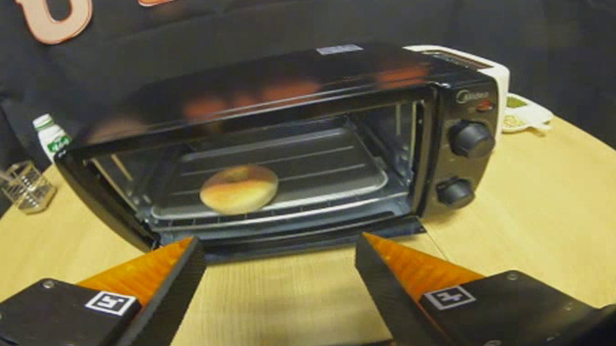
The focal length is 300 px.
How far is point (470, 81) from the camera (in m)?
0.183
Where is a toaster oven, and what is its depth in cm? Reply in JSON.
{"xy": [280, 119], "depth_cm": 20.7}
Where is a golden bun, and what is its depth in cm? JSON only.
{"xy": [239, 189], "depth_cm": 26.7}
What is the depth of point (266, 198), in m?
0.269
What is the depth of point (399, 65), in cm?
25.6
